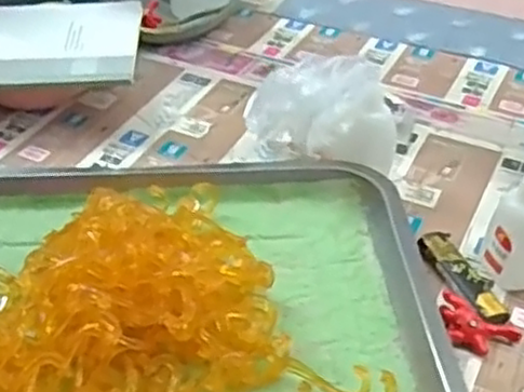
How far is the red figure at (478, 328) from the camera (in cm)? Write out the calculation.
Opposite edges: (440, 297), (519, 341)
Physical span ~ 5.4 cm
Span in the image = sqrt((519 - 440)**2 + (341 - 297)**2) = 90 px
Focal length ~ 760 px
Depth = focal length * physical span / span in the image = 760 * 5.4 / 90 = 45.6 cm
